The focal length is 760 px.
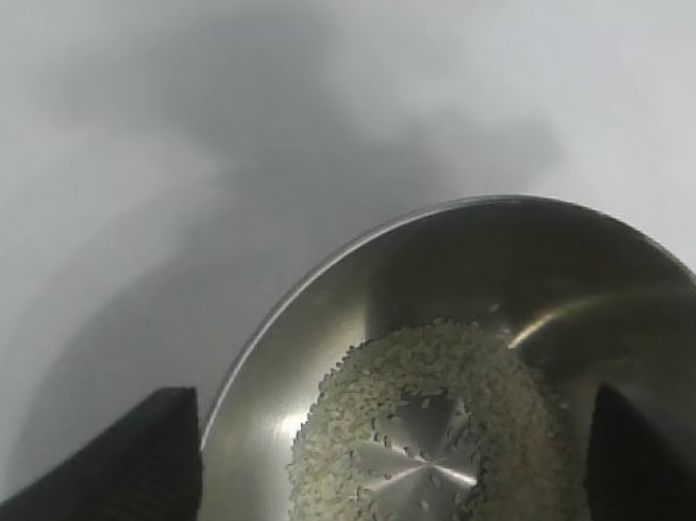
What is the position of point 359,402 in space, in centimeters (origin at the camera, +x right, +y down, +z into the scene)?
(0.5, 5.8, 31.1)

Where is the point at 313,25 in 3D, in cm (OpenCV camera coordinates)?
(-1.4, -9.8, 32.2)

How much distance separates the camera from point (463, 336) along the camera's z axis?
31.7cm

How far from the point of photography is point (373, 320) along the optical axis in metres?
0.30

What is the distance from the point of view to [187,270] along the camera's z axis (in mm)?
314

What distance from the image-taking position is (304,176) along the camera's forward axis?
12.61 inches

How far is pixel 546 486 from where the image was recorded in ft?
1.05

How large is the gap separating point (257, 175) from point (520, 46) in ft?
0.43

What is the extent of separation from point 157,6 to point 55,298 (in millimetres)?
123

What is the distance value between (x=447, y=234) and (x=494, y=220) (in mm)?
17

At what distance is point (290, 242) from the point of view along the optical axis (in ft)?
1.05

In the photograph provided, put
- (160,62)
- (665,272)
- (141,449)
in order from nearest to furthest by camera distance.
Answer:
(141,449)
(665,272)
(160,62)

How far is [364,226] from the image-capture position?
32.5 centimetres

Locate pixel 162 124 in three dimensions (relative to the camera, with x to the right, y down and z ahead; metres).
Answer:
(-0.074, -0.055, 0.314)

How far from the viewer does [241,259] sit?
1.039 feet

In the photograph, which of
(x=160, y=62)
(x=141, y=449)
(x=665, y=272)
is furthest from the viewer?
(x=160, y=62)

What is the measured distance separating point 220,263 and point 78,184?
62 mm

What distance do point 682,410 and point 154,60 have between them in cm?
24.6

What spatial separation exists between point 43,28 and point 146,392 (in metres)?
0.15

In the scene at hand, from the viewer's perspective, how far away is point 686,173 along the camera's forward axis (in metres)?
0.35

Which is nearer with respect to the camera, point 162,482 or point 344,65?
point 162,482

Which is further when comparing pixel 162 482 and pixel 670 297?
pixel 670 297

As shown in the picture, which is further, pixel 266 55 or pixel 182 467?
pixel 266 55
